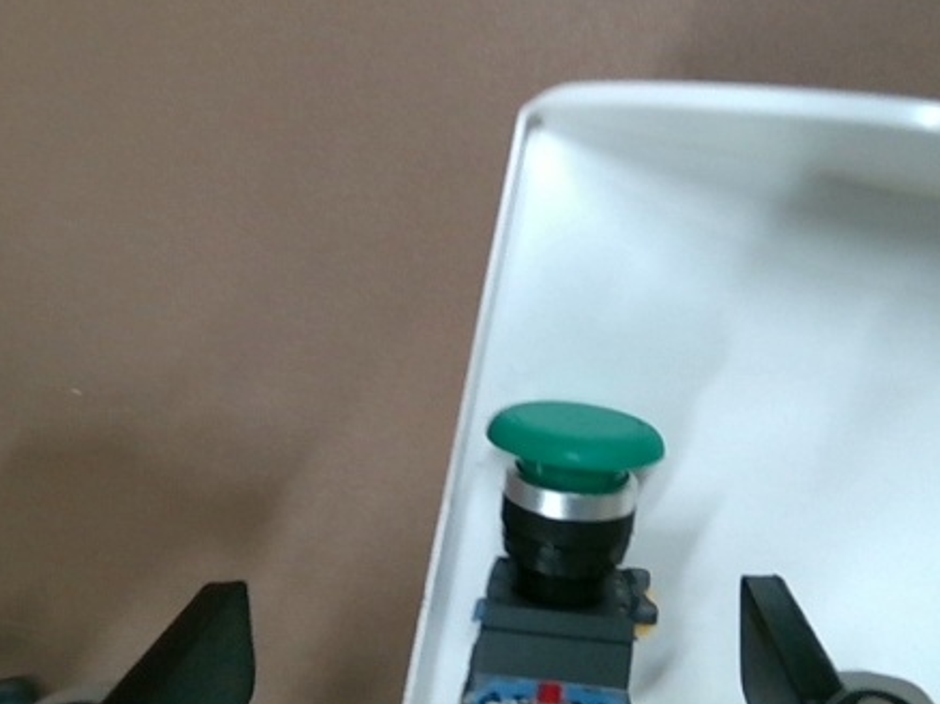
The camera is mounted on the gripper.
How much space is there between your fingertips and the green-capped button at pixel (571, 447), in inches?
1.3 inches.
